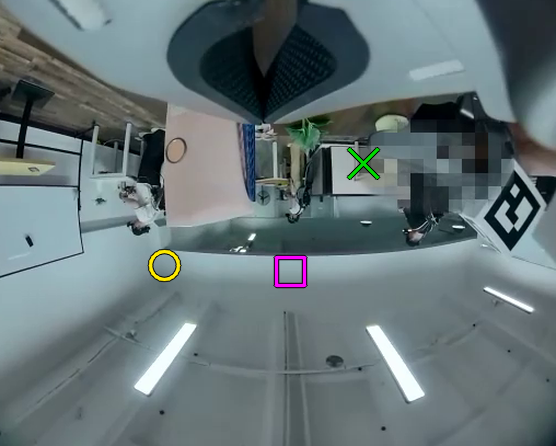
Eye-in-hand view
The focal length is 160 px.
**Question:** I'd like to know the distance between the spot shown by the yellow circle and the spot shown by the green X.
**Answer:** approximately 14.6ft

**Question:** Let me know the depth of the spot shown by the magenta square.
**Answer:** approximately 10.2ft

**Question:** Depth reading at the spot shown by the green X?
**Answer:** approximately 8.9ft

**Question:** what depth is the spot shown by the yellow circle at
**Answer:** approximately 10.0ft

